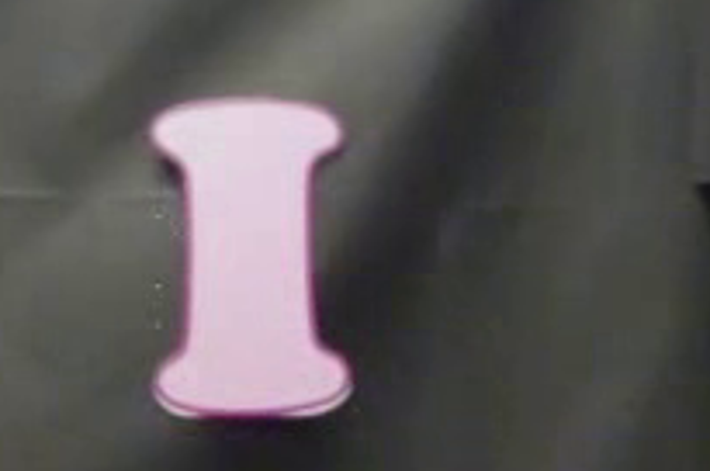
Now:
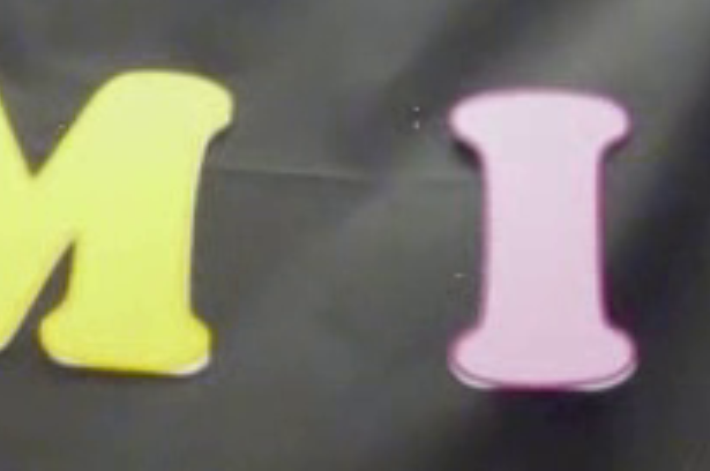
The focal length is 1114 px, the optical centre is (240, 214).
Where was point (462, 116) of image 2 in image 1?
[164, 129]
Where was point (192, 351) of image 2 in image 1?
out of view
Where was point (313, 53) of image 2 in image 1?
[12, 68]
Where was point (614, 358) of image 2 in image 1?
[328, 381]
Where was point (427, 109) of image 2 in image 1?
[129, 123]
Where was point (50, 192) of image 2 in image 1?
out of view
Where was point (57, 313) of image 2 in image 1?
out of view
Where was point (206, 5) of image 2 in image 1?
out of view
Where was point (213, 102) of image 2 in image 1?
out of view
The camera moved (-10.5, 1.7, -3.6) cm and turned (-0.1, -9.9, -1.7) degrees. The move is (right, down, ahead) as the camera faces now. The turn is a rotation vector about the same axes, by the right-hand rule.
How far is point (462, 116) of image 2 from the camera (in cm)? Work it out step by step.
In image 1: (164, 129)
Lens distortion: too large to triangulate
Depth: about 100.4 cm
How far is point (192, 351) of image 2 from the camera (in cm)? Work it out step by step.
In image 1: out of view, so can't triangulate
Depth: about 97.9 cm
